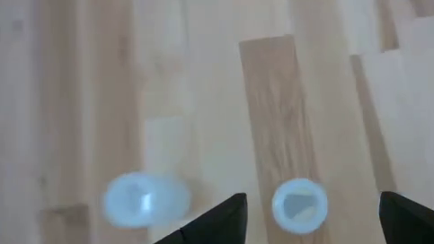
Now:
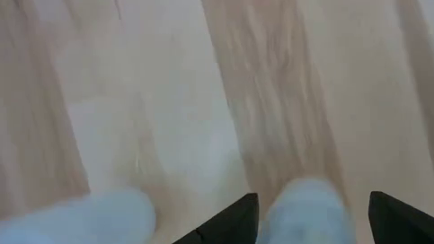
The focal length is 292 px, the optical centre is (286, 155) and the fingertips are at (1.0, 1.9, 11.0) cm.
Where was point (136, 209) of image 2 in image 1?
[180, 193]
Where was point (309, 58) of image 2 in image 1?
[305, 112]
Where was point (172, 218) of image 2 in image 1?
[203, 202]
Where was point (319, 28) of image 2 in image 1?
[312, 95]
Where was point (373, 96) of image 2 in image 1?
[342, 139]
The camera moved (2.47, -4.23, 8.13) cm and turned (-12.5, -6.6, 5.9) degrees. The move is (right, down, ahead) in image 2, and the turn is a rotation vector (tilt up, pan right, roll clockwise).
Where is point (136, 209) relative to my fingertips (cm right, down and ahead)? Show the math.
Match in image 1: (180, 193)
Lens distortion: small
Without the rotation = (180, 193) rotated by (12.5, 6.6, -5.9) degrees = (218, 137)
Disparity in x = 218 - 136 = 82 px
Pixels from centre = 218 - 286 = -68 px
Depth = (focal length * move right - pixels from centre * move ahead) / disparity = (292 * 2.47 - (-68) * 8.13) / 82 = (721.24 - (-552.84)) / 82 = 1274.08 / 82 = 15.5 cm
Right of the camera = (x - centre x) * depth / focal length = (136 - 286) * 15.5 / 292 = -8.0 cm
Down from the camera = (y - centre y) * depth / focal length = (209 - 155) * 15.5 / 292 = 2.9 cm
Offset = (right, down, depth) - fingertips = (-8.0, 2.9, 15.5) - (1.0, 1.9, 11.0) = (-9.0, 1.0, 4.5) cm
Between the fingers? no
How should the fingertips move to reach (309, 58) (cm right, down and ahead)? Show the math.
Match in image 1: (305, 112)
Lens distortion: small
Without the rotation = (305, 112) rotated by (12.5, 6.6, -5.9) degrees = (333, 39)
Disparity in x = 333 - 309 = 24 px
Pixels from centre = 333 - 286 = 47 px
Depth = (focal length * move right - pixels from centre * move ahead) / disparity = (292 * 2.47 - 47 * 8.13) / 24 = (721.24 - 382.11) / 24 = 339.13 / 24 = 14.1 cm
Right of the camera = (x - centre x) * depth / focal length = (309 - 286) * 14.1 / 292 = 1.1 cm
Down from the camera = (y - centre y) * depth / focal length = (58 - 155) * 14.1 / 292 = -4.7 cm
Offset = (right, down, depth) - fingertips = (1.1, -4.7, 14.1) - (1.0, 1.9, 11.0) = (0.1, -6.6, 3.1) cm
Between the fingers? no
